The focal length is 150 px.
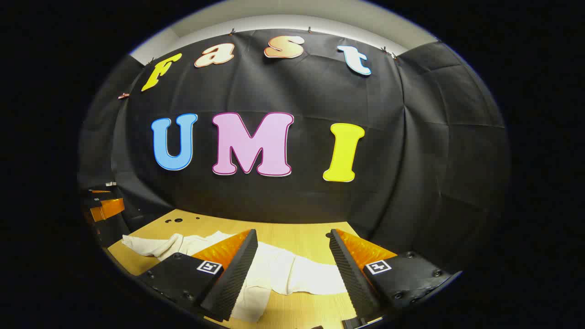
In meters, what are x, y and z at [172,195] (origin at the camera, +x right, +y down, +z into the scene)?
(-0.747, 0.195, 0.669)

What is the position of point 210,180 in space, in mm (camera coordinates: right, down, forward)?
(-421, 70, 660)

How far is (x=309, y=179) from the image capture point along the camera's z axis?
699 mm

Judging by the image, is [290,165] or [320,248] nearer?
[320,248]

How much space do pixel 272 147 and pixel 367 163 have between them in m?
0.489

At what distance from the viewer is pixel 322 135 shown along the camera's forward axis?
63.9cm

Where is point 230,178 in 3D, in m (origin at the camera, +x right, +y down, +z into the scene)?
(-0.307, 0.057, 0.665)

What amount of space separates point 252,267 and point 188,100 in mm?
857

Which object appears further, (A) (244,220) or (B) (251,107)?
(A) (244,220)

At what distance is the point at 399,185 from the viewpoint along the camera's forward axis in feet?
2.094

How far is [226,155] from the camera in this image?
616 millimetres

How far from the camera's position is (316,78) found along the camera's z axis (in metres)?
0.557

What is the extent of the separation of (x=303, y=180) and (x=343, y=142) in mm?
281

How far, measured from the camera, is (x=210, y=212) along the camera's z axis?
720mm

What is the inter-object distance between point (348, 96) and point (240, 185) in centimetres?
72.2

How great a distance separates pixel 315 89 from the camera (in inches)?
22.60

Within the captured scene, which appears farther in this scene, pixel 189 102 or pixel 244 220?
pixel 244 220

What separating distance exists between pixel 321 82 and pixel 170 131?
78.2 cm

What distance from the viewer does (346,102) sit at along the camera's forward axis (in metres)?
0.597

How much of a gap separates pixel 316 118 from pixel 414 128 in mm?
555

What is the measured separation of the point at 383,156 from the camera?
0.683m
